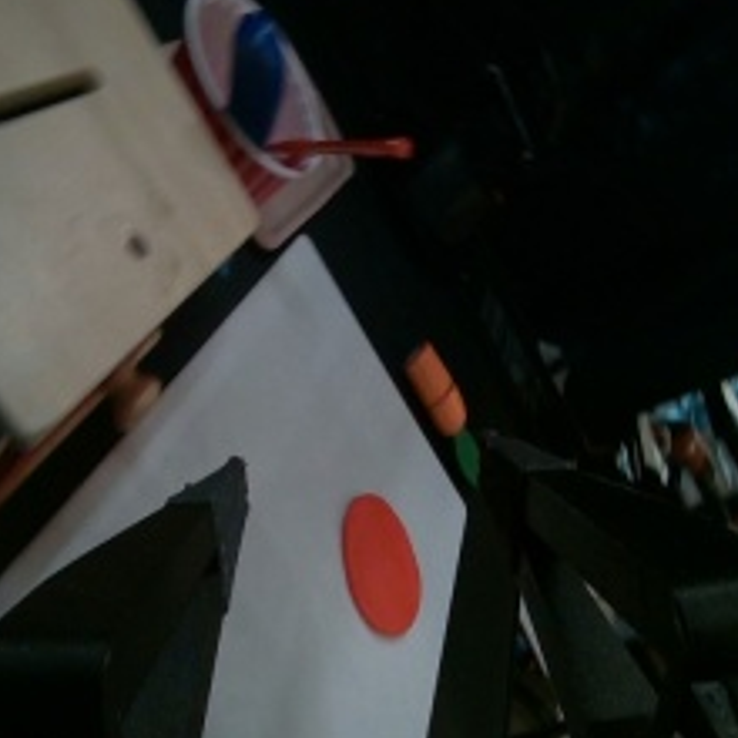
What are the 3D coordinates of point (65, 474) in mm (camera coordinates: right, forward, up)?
(-141, 237, -37)

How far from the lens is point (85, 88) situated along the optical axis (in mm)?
208

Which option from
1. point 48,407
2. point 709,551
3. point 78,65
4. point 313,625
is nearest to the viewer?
point 709,551

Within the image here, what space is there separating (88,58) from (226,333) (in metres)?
0.16

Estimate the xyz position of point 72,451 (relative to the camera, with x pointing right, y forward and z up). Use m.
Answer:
(-0.141, 0.243, -0.029)

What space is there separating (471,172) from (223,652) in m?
0.49

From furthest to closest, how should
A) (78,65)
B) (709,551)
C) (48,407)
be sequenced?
(78,65) → (48,407) → (709,551)

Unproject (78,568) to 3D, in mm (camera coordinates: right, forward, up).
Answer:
(-49, 86, -25)

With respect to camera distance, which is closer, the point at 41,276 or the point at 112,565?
the point at 112,565

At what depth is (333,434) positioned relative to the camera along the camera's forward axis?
0.39 m

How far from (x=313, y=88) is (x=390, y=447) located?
31.9 cm

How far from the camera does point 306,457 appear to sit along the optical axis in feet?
1.19

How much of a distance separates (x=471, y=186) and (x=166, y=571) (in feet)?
1.92

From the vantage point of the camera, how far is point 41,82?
0.19 meters

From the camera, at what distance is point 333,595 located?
33.8 cm

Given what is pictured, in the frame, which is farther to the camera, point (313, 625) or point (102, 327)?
point (313, 625)

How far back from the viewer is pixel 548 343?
0.85 meters

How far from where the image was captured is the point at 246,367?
35.1 cm

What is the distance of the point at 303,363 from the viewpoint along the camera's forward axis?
15.66 inches

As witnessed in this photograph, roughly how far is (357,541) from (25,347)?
25.6cm

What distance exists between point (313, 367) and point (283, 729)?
195mm

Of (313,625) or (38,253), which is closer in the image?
(38,253)

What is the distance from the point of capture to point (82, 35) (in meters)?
0.21
